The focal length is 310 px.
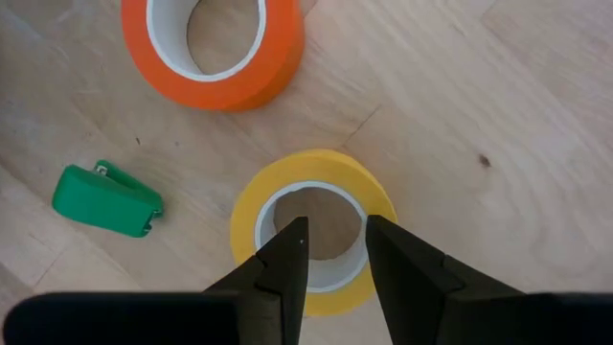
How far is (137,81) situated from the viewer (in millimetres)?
111

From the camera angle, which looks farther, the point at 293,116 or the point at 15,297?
the point at 15,297

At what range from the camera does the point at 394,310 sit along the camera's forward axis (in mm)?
82

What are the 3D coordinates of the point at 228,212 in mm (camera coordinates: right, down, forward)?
(-30, 14, 118)

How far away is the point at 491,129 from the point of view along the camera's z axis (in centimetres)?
10.5

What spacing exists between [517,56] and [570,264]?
7.8cm

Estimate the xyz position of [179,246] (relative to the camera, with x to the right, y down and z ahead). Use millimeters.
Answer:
(-51, 28, 122)

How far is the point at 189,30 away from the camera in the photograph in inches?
4.27

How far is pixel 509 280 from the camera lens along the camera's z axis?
0.12 meters

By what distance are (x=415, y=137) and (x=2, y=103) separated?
0.501ft

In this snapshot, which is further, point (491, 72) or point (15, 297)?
point (15, 297)

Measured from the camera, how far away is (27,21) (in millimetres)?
109

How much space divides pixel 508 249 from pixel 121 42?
0.519 feet

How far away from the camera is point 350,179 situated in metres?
0.10

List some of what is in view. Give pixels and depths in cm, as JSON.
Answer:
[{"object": "orange tape", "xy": [215, 48], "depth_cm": 10.7}, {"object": "yellow tape", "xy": [259, 207], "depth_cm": 10.0}]

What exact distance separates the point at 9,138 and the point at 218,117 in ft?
0.27

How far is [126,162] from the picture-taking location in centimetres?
11.7

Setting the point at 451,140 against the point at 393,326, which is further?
the point at 451,140
